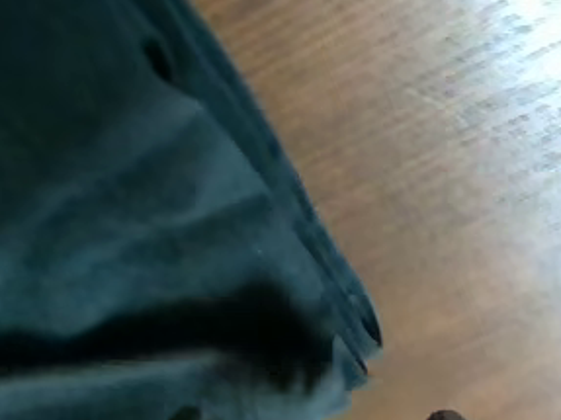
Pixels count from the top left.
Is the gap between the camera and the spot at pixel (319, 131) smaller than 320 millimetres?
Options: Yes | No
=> Yes
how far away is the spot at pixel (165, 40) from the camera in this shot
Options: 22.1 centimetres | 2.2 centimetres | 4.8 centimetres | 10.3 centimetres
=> 10.3 centimetres
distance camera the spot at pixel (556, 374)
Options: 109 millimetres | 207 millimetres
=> 207 millimetres
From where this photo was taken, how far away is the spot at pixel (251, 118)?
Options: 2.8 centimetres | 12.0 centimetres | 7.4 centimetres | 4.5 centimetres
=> 12.0 centimetres
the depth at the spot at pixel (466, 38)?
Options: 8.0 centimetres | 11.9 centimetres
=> 11.9 centimetres
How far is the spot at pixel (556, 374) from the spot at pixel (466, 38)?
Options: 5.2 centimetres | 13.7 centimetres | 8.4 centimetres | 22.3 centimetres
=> 13.7 centimetres
